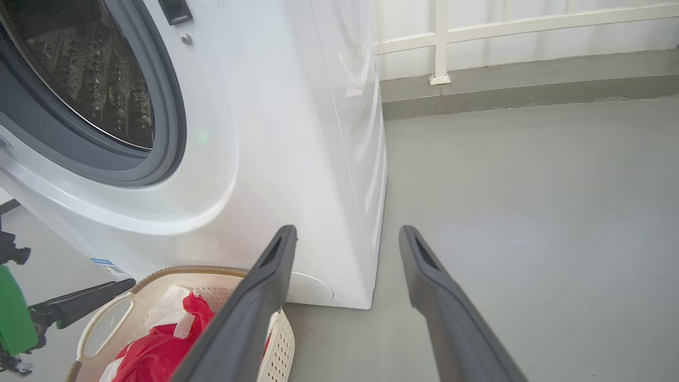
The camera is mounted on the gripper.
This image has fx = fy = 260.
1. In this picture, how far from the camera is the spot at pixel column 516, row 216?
About 495 millimetres.
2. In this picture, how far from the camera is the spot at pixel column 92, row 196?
About 372 millimetres.
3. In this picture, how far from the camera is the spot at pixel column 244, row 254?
About 351 millimetres.
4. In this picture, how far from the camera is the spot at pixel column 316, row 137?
About 206 millimetres.
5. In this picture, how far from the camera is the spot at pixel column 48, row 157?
About 331 millimetres.
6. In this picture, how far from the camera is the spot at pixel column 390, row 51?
About 843 millimetres.
